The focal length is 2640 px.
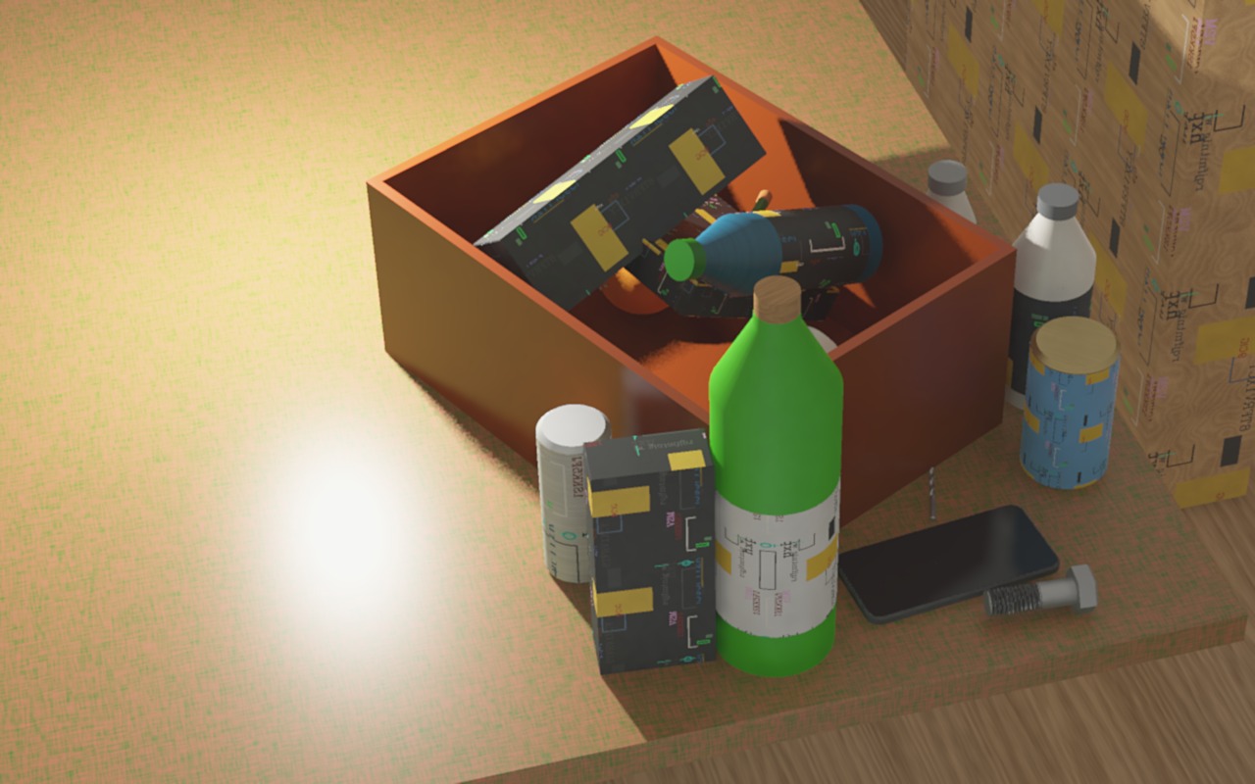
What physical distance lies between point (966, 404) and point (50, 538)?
69.8cm

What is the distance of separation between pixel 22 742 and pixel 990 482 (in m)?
0.737

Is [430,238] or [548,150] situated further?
[548,150]

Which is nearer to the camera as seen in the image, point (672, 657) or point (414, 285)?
point (672, 657)

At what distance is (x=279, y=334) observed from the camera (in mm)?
2165

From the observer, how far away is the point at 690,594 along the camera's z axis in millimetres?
1823

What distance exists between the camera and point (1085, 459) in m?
1.972

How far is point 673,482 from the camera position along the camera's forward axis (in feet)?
5.752

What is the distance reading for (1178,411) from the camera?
3.176 meters

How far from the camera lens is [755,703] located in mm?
1838

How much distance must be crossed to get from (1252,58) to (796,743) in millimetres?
916

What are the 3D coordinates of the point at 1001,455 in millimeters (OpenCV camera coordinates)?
(287, 49, 2028)

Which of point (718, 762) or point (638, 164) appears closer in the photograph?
point (638, 164)

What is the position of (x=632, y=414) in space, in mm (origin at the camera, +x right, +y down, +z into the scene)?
(4, 16, 1879)

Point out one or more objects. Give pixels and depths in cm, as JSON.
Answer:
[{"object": "box", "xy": [626, 194], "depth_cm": 198.8}]

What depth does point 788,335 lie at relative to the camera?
5.558ft

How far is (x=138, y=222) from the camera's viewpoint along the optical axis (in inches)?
90.10

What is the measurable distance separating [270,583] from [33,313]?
0.400 m
